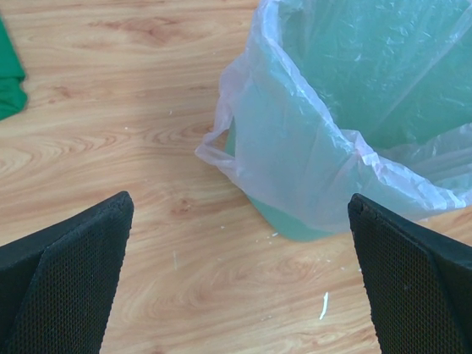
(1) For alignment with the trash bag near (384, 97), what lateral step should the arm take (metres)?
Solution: right by 0.159
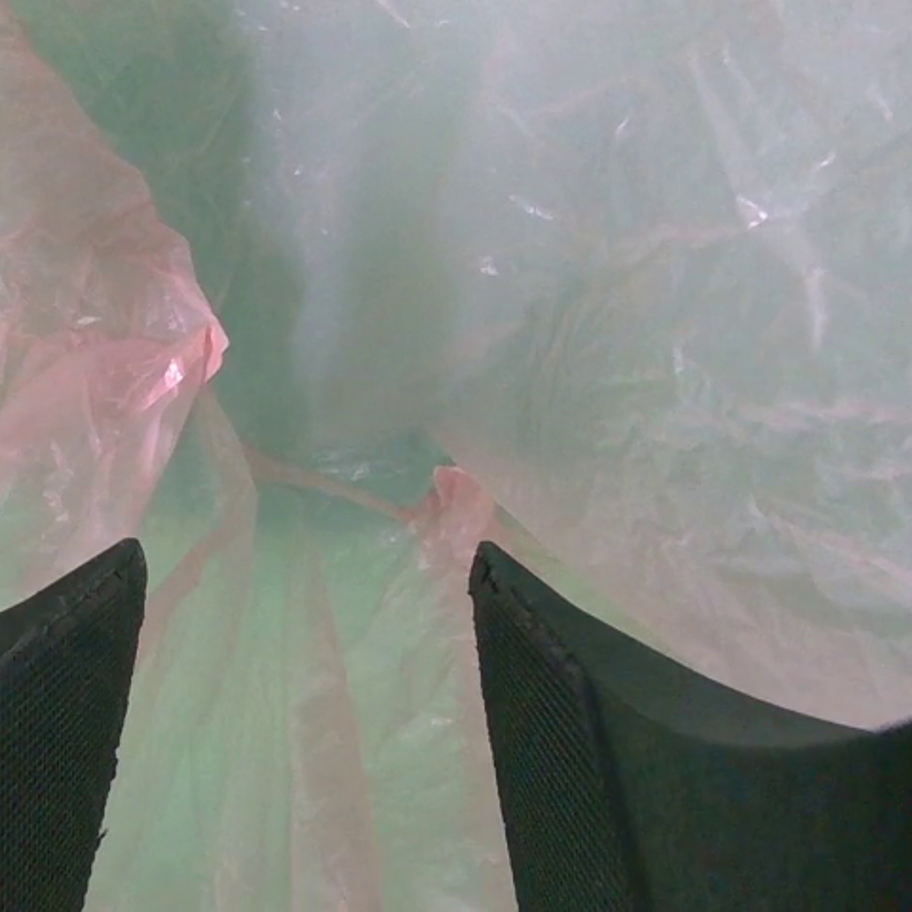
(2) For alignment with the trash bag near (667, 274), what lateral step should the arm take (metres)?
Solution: right by 0.054
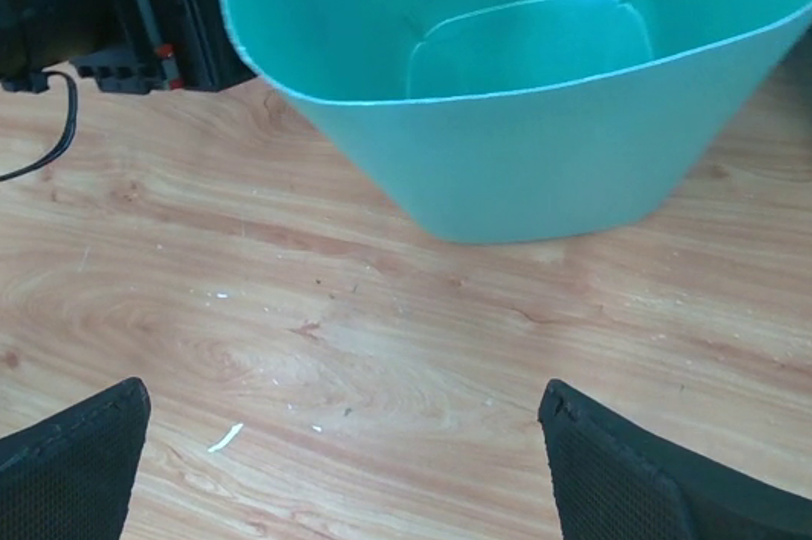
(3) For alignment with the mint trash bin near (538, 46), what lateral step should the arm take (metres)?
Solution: right by 0.124
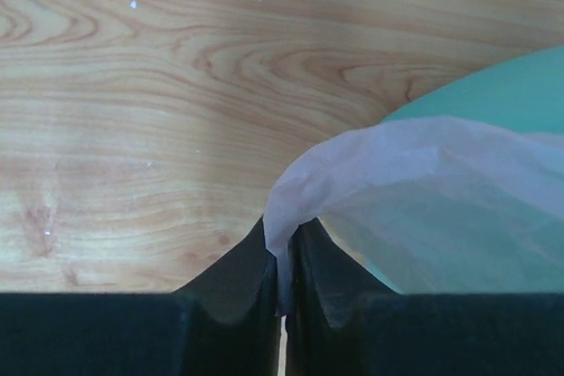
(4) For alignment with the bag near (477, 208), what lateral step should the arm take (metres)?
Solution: right by 0.082
